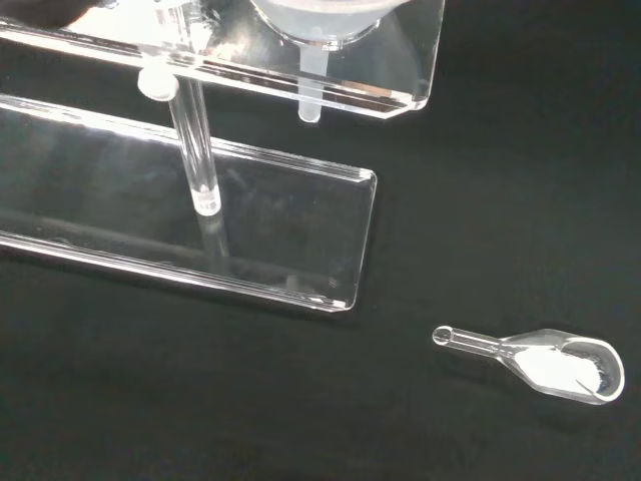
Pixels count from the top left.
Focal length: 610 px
<question>How much more distant than the spot at (66,27) is the spot at (589,218)? A rough figure will do.</question>
<answer>Looks like 198 mm.</answer>
<question>How far away does the stand located at (250,230) sit from the point where this was shot? A rough figure will do.</question>
<answer>About 378 mm.</answer>
